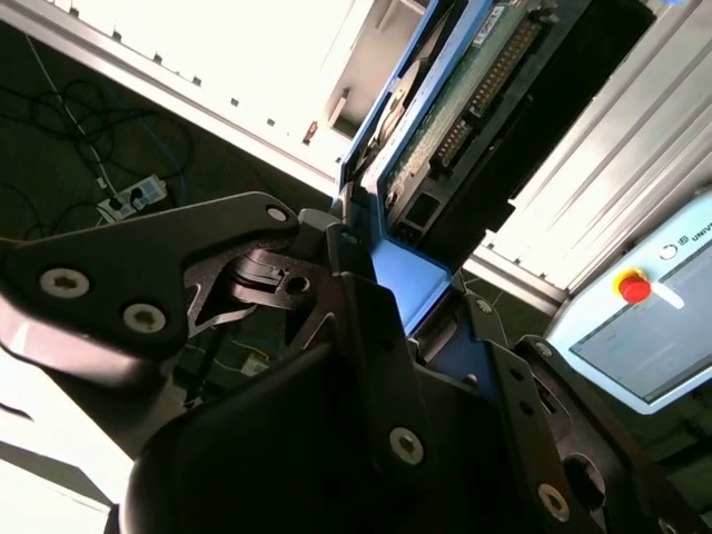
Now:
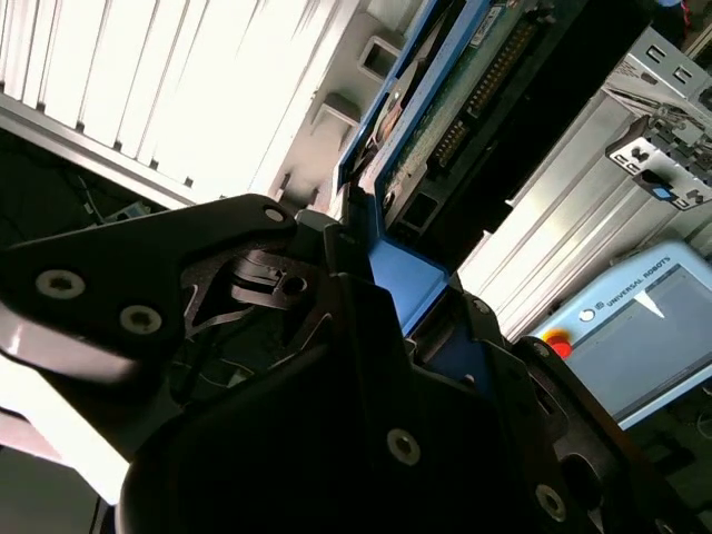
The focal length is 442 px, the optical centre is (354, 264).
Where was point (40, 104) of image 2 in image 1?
[74, 9]
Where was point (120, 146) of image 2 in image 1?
[160, 60]
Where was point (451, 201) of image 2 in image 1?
moved
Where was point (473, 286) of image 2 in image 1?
[539, 224]
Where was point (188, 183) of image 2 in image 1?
[234, 102]
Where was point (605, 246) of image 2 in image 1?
[689, 175]
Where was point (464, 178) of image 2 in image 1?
moved
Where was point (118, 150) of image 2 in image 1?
[158, 63]
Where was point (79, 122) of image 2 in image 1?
[116, 32]
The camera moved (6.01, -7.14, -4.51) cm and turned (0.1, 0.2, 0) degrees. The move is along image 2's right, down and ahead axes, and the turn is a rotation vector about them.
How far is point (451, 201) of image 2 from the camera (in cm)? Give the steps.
Same point in image 1: it moved, so can't triangulate
Depth by eye ~ 12.3 cm
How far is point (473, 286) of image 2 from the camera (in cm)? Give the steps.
Same point in image 1: (539, 224)
Lens distortion: small
Without the rotation = (539, 224) rotated by (-0.1, -0.2, 0) degrees = (537, 225)
Parallax in x = 537 - 473 = 64 px
Pixels from centre = 537 - 354 = 183 px
Depth = (focal length * move right - pixels from centre * move ahead) / parallax = (442 * 6.01 - 183 * (-4.51)) / 64 = (2656.42 - (-825.33)) / 64 = 3481.75 / 64 = 54.4 cm
